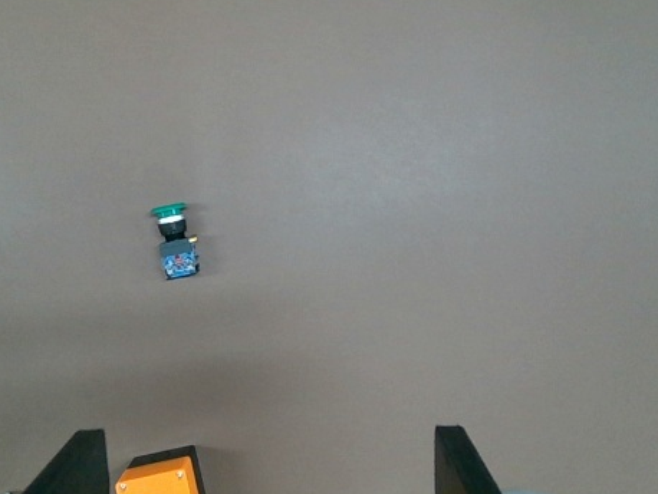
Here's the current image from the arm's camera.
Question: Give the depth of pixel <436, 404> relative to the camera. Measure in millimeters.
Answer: 641

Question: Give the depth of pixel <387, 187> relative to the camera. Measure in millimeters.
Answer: 624

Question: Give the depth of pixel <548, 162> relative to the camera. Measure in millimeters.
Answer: 635

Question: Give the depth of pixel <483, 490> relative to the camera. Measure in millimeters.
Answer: 118

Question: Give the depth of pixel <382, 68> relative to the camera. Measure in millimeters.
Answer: 616

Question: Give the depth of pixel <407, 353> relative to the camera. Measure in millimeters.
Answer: 636

